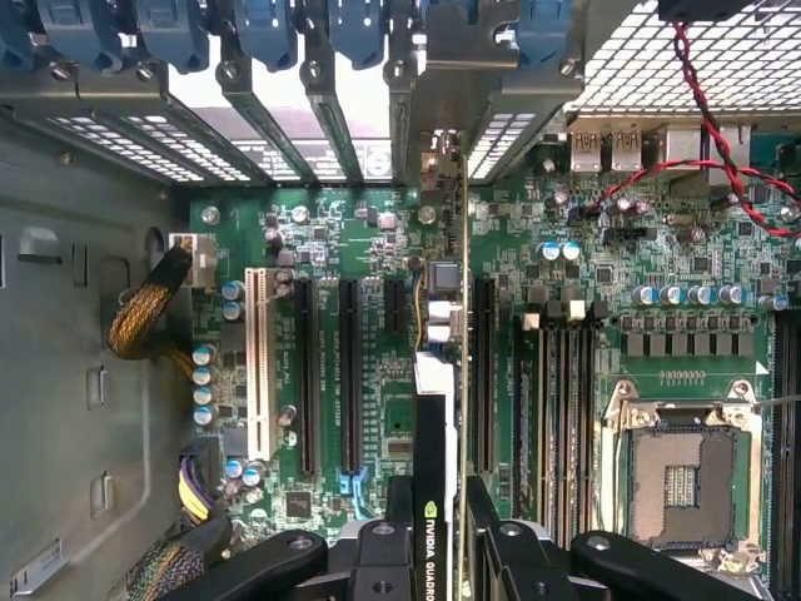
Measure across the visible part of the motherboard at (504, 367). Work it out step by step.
True span ≈ 28.0 cm
Endpoints: (194, 341), (785, 391)
Span in pixels = √((785 − 194)² + (391 − 341)²) = 593 px
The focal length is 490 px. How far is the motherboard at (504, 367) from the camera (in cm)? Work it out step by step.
Depth = focal length × true span / span in pixels = 490 × 28.0 / 593 = 23.1 cm
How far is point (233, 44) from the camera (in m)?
0.116
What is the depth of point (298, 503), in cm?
23.3
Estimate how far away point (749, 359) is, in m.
0.232
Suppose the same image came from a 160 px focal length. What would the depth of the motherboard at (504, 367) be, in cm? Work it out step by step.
Depth = focal length × true span / span in pixels = 160 × 28.0 / 593 = 7.6 cm
